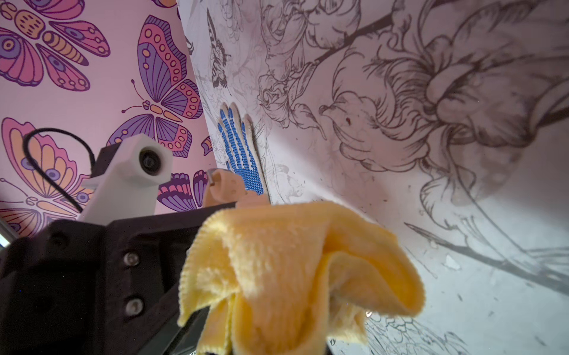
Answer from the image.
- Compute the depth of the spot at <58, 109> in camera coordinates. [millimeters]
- 342 millimeters
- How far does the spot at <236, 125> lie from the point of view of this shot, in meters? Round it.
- 0.25 meters
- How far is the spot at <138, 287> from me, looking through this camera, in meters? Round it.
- 0.09 meters
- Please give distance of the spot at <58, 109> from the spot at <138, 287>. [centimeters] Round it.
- 43 centimeters
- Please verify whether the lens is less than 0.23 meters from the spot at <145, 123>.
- Nope
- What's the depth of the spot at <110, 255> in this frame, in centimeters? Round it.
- 10 centimeters
